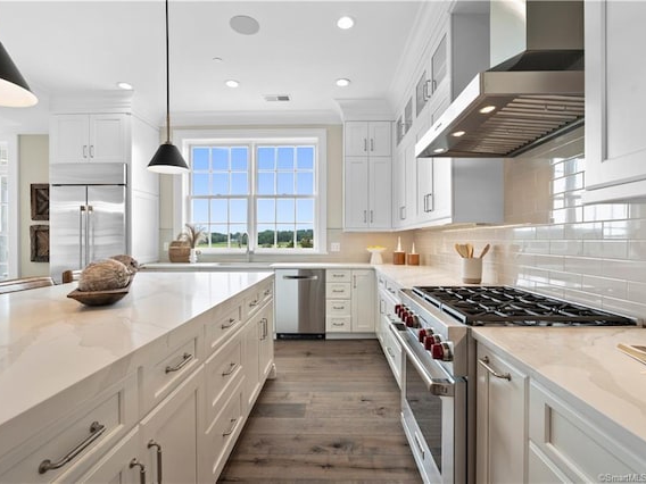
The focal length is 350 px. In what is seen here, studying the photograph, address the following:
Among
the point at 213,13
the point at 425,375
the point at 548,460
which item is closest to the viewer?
the point at 548,460

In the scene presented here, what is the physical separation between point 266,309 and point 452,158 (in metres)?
1.71

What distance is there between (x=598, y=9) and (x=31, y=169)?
20.8 ft

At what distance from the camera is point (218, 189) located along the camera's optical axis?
481 cm

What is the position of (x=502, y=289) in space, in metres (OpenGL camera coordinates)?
(1.04, -0.27, -2.01)

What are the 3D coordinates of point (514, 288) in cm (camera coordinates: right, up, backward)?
(115, -27, -206)

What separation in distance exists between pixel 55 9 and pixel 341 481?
361 cm

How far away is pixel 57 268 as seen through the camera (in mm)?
4109

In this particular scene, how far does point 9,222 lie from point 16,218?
0.10m

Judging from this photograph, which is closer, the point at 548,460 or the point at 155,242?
the point at 548,460

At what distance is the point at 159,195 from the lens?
188 inches

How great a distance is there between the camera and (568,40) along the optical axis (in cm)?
136

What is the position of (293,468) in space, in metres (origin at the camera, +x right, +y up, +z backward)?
(-0.15, -1.17, -1.81)

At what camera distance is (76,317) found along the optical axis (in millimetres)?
1255

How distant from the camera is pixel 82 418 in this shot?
74cm

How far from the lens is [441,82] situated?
2.31m

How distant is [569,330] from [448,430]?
0.55m

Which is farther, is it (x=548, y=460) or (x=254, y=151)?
(x=254, y=151)

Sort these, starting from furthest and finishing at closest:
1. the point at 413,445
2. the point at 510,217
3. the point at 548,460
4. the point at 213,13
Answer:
the point at 213,13, the point at 510,217, the point at 413,445, the point at 548,460

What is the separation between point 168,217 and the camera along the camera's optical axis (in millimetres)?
4769

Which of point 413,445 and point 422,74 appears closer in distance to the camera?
point 413,445

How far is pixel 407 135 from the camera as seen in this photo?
3381mm

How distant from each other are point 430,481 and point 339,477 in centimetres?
48
